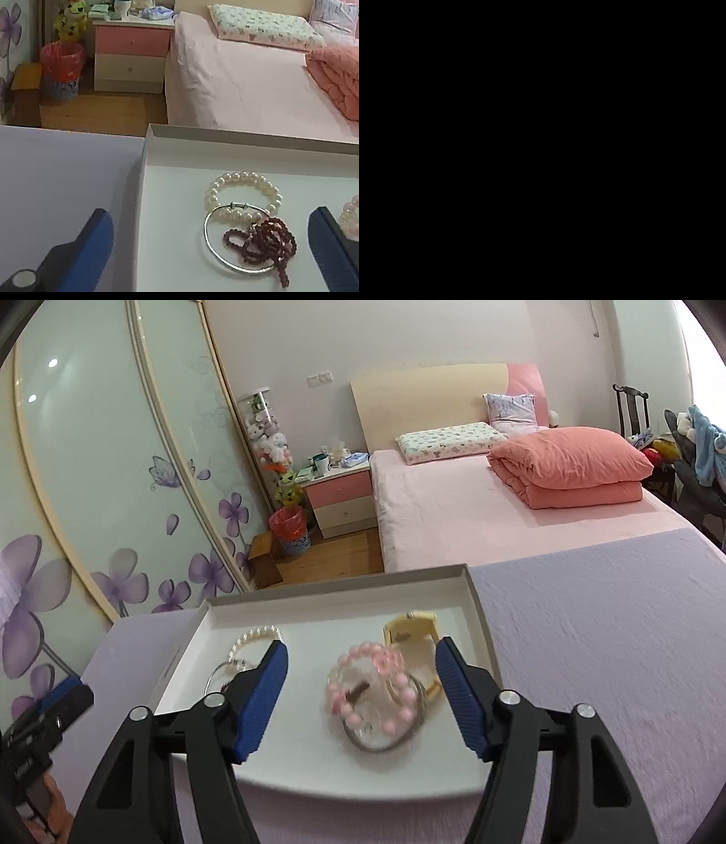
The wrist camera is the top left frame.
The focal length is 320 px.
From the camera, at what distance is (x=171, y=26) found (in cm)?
172.8

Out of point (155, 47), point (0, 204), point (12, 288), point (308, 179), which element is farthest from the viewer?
point (155, 47)

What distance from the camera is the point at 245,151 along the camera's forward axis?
0.342 meters

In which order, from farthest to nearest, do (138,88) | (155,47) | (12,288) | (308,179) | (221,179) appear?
1. (138,88)
2. (155,47)
3. (308,179)
4. (221,179)
5. (12,288)

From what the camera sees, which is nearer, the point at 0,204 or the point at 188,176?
the point at 0,204

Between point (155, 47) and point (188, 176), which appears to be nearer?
point (188, 176)

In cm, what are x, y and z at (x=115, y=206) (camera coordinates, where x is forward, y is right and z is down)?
(27.7, -5.6, 5.3)

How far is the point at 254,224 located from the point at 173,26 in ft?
5.389

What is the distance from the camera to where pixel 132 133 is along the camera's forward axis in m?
1.625

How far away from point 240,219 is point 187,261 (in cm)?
6.4

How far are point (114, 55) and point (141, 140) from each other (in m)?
1.561

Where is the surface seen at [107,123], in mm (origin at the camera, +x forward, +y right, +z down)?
(1662, -374, -117)

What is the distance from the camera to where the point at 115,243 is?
24.5cm

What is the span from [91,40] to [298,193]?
181.6 centimetres

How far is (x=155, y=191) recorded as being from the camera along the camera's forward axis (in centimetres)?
29.5

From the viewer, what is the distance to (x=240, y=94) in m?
1.164

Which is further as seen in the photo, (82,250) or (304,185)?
(304,185)

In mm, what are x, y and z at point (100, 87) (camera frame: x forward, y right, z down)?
(1905, -485, -351)

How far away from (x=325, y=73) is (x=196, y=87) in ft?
2.091

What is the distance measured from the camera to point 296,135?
3.264 ft

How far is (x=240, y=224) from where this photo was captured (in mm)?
272

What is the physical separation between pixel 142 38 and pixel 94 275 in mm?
1785

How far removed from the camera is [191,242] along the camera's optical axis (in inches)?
9.97
